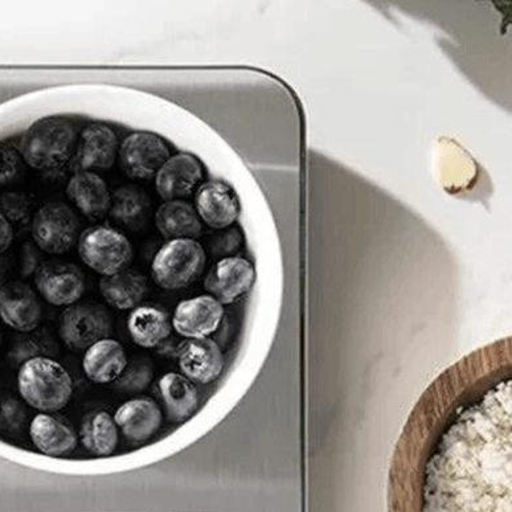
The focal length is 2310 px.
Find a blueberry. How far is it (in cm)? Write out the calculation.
Pixel: (105, 250)
Opposite edges: (80, 237), (130, 262)
Span in the image = sqrt((130 - 80)^2 + (262 - 237)^2) = 56 px
True span ≈ 1.7 cm
Distance from the camera = focal length * true span / span in the image = 2310 * 1.7 / 56 = 70.1 cm
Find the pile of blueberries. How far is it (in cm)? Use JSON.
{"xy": [84, 287], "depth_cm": 68.6}
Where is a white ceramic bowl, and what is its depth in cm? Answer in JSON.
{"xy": [128, 117], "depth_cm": 68.9}
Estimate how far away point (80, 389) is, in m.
0.70
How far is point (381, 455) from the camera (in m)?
0.74
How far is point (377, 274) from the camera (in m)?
0.73
